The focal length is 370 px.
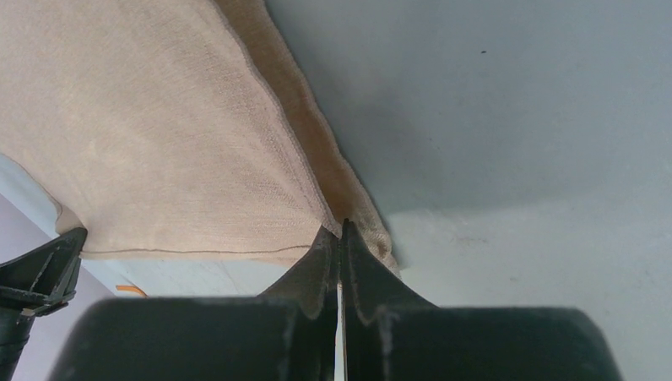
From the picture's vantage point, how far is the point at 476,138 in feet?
0.33

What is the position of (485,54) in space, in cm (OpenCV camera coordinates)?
(3.6, -3.2, 8.5)

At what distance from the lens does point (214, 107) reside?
15.0 cm

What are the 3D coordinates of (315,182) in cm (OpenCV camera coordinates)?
(-0.8, -0.3, 13.9)

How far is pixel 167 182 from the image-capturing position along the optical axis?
22.9cm

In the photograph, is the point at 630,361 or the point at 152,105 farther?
the point at 152,105

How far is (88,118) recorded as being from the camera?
23.7 cm

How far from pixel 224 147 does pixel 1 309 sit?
404 mm

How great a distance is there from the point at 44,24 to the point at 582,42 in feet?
0.79

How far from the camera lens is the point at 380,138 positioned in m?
0.12

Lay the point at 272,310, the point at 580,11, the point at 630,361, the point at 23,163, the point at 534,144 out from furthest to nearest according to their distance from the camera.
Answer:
the point at 23,163, the point at 630,361, the point at 534,144, the point at 580,11, the point at 272,310

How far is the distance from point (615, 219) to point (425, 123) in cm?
5.6

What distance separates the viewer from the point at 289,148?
5.28 inches

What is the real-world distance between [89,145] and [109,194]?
0.198 feet

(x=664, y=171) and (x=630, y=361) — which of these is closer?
(x=664, y=171)

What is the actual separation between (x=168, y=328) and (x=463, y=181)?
9.8 centimetres

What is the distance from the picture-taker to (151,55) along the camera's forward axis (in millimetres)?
154

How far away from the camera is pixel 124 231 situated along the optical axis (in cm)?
35.7

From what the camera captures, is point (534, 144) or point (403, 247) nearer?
point (534, 144)

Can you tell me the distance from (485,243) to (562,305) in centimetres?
3.4

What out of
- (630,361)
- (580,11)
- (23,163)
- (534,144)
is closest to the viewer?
(580,11)

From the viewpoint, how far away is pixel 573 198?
96mm

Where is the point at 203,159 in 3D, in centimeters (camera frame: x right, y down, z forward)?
(-6.7, -1.6, 18.5)
